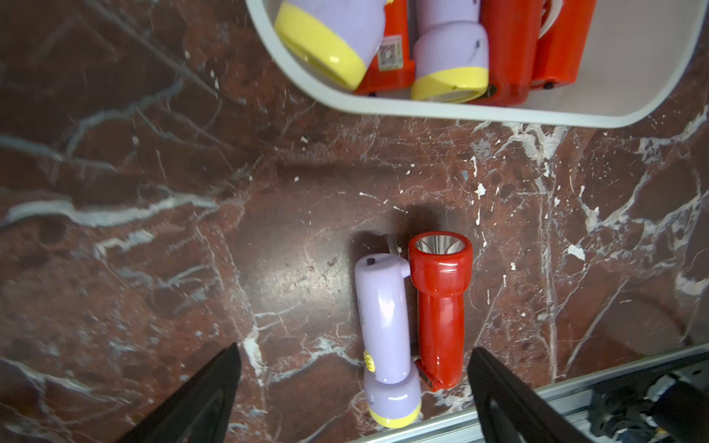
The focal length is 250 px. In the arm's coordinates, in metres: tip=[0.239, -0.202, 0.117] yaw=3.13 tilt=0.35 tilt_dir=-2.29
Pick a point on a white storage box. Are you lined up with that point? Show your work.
White storage box: at (643, 35)
Where the gripper would land: (322, 261)
Offset right in the image ≈ 0.201 m
Offset up in the image ≈ 0.144 m
Image right, in the arm's axes = (cos(yaw), sin(yaw)) = (cos(3.13), sin(3.13)) = (-1.000, 0.012)
Image up, in the arm's axes = (-sin(yaw), cos(yaw)) = (-0.012, -1.000)
Move = offset right × image right + offset up × image up = 0.201 × (-1.000, 0.012) + 0.144 × (-0.012, -1.000) = (-0.203, -0.142) m
Goal = tip + move = (0.239, -0.202) + (-0.203, -0.142) = (0.036, -0.344) m
Length of the move = √((-0.203)² + (-0.142)²) = 0.248 m
Lined up (within 0.02 m)? 0.248 ≥ 0.02, so no
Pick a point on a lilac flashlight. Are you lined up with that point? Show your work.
Lilac flashlight: at (392, 388)
Where the gripper would land: (322, 261)
Offset right in the image ≈ 0.046 m
Offset up in the image ≈ -0.084 m
Image right, in the arm's axes = (cos(yaw), sin(yaw)) = (cos(3.13), sin(3.13)) = (-1.000, 0.012)
Image up, in the arm's axes = (-sin(yaw), cos(yaw)) = (-0.012, -1.000)
Move = offset right × image right + offset up × image up = 0.046 × (-1.000, 0.012) + (-0.084) × (-0.012, -1.000) = (-0.045, 0.085) m
Goal = tip + move = (0.239, -0.202) + (-0.045, 0.085) = (0.194, -0.117) m
Length of the move = √((-0.045)² + 0.085²) = 0.096 m
Lined up (within 0.02 m)? 0.096 ≥ 0.02, so no
